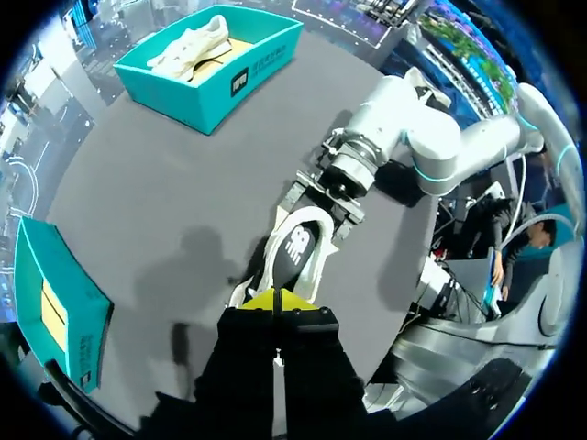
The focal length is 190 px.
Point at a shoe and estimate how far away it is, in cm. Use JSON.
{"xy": [298, 247], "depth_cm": 31.0}
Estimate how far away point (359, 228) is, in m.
0.39
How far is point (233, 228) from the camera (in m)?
0.33
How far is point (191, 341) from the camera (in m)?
0.28
